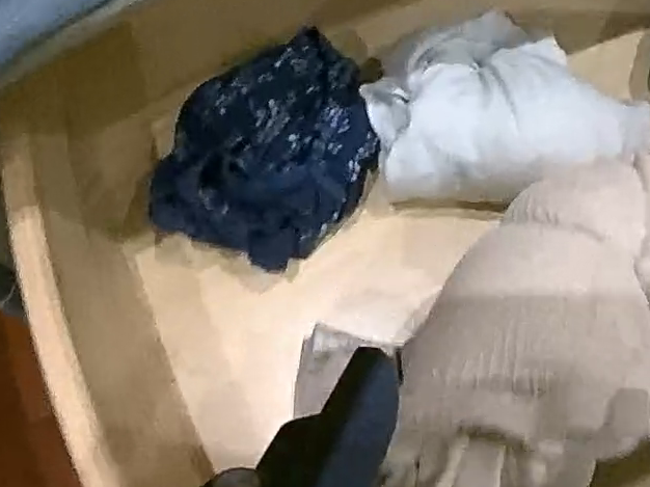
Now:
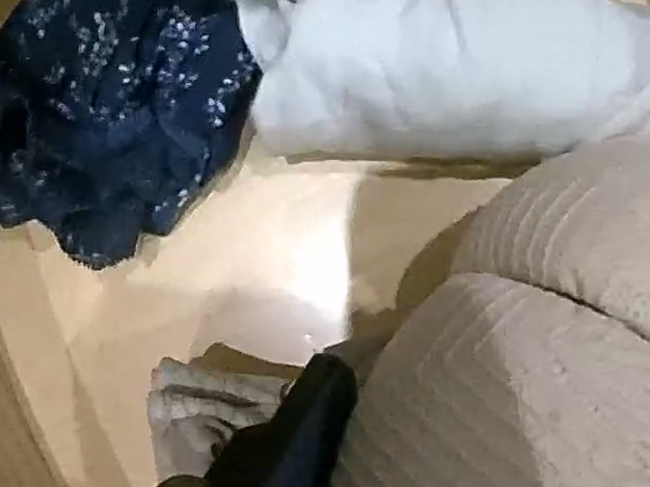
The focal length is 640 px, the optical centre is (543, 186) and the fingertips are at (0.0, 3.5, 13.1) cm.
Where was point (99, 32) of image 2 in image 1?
[272, 113]
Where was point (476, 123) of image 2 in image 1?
[527, 172]
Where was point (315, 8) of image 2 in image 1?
[426, 103]
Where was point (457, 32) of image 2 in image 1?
[515, 117]
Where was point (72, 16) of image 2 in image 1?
[249, 101]
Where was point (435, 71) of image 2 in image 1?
[503, 140]
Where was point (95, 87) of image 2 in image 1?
[265, 150]
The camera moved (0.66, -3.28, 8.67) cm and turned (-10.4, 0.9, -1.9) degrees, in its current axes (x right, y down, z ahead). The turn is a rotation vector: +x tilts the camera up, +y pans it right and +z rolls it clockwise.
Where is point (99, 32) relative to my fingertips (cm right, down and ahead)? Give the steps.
Match in image 1: (272, 113)
Lens distortion: too large to triangulate
Depth by eye ≈ 12.7 cm
Right of the camera ≈ -11.0 cm
Down from the camera ≈ -3.8 cm
Offset = (right, down, depth) − fingertips = (-11.0, -3.8, 12.7) − (0.0, 3.5, 13.1) = (-11.0, -7.3, -0.4) cm
Would closing now pinch that exact spot? no
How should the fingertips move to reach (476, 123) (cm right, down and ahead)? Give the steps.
Match in image 1: (527, 172)
Lens distortion: small
With the camera's turn undone = (527, 172) rotated by (10.4, -0.9, 1.9) degrees = (519, 53)
Parallax in y = 53 − 123 = -70 px
Pixels from centre = 53 − 186 = -133 px
Depth = (focal length × move down − pixels from centre × move ahead) ÷ parallax = (640 × (-3.28) − (-133) × 8.67) ÷ (-70) = (-2099.2 − (-1153.11)) ÷ (-70) = -946.09 ÷ (-70) = 13.5 cm
Right of the camera = (x − centre x) × depth ÷ focal length = (476 − 543) × 13.5 ÷ 640 = -1.4 cm
Down from the camera = (y − centre y) × depth ÷ focal length = (123 − 186) × 13.5 ÷ 640 = -1.3 cm
Offset = (right, down, depth) − fingertips = (-1.4, -1.3, 13.5) − (0.0, 3.5, 13.1) = (-1.4, -4.8, 0.4) cm
Would closing now pinch that exact spot? no
